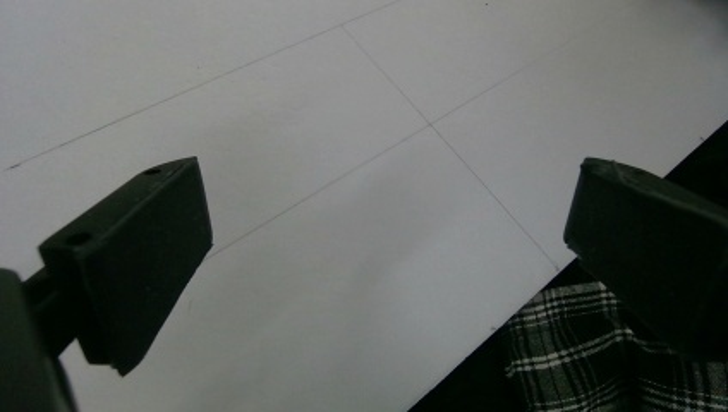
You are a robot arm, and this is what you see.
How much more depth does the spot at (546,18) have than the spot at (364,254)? 86 millimetres
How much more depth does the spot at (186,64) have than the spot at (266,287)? 44 millimetres
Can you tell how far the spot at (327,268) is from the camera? 181 millimetres
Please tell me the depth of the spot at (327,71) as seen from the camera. 229 millimetres
